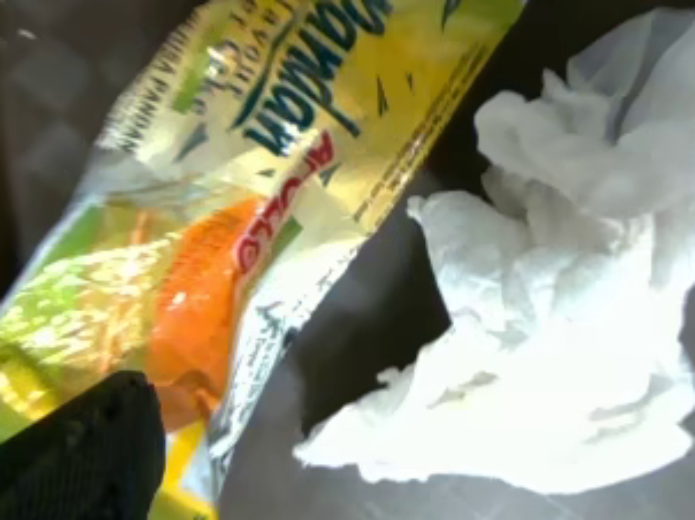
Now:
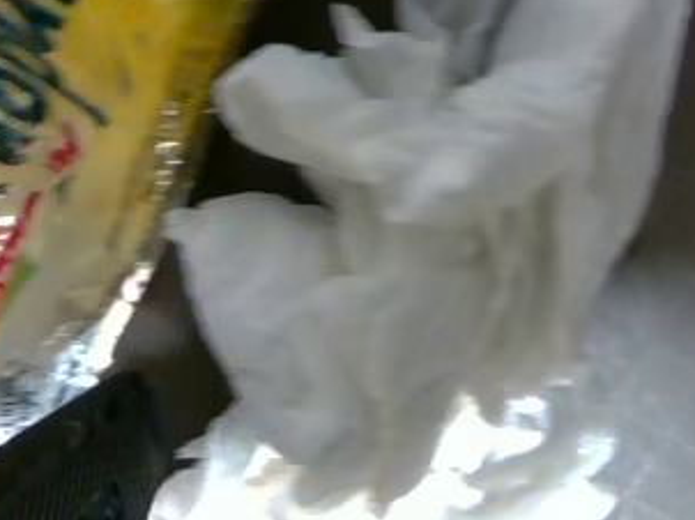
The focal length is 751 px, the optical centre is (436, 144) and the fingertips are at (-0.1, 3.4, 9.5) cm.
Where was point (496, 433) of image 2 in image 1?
[614, 385]
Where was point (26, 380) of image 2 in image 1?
[277, 311]
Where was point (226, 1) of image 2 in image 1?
[477, 60]
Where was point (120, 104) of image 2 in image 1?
[373, 122]
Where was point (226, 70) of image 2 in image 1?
[474, 105]
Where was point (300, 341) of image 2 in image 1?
[504, 292]
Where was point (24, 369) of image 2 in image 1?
[277, 303]
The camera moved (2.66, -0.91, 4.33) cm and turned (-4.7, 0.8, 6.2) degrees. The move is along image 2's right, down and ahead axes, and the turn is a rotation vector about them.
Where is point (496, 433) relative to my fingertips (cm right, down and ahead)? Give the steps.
Match in image 1: (614, 385)
Lens distortion: small
Corrected for the turn = (614, 385) rotated by (4.7, -0.8, -6.2) degrees = (620, 299)
Shift in y = 299 − 433 = -134 px
Pixels from centre = 299 − 144 = 155 px
Depth = (focal length × move down − pixels from centre × move ahead) ÷ shift = (751 × (-0.91) − 155 × 4.33) ÷ (-134) = (-683.41 − 671.15) ÷ (-134) = -1354.56 ÷ (-134) = 10.1 cm
Right of the camera = (x − centre x) × depth ÷ focal length = (496 − 436) × 10.1 ÷ 751 = 0.8 cm
Down from the camera = (y − centre y) × depth ÷ focal length = (433 − 144) × 10.1 ÷ 751 = 3.9 cm
From the fingertips = (right, down, depth) − fingertips = (0.8, 3.9, 10.1) − (-0.1, 3.4, 9.5) = (0.9, 0.5, 0.6) cm
Would closing now pinch that exact spot? yes
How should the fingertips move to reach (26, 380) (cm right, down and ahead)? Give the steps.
Match in image 1: (277, 311)
Lens distortion: small
Corrected for the turn = (277, 311) rotated by (4.7, -0.8, -6.2) degrees = (284, 264)
Shift in x = 284 − 26 = 258 px
Pixels from centre = 284 − 436 = -152 px
Depth = (focal length × move right − pixels from centre × move ahead) ÷ shift = (751 × 2.66 − (-152) × 4.33) ÷ 258 = (1997.66 − (-658.16)) ÷ 258 = 2655.82 ÷ 258 = 10.3 cm
Right of the camera = (x − centre x) × depth ÷ focal length = (26 − 436) × 10.3 ÷ 751 = -5.6 cm
Down from the camera = (y − centre y) × depth ÷ focal length = (380 − 144) × 10.3 ÷ 751 = 3.2 cm
From the fingertips = (right, down, depth) − fingertips = (-5.6, 3.2, 10.3) − (-0.1, 3.4, 9.5) = (-5.5, -0.2, 0.8) cm
Would closing now pinch that exact spot? no
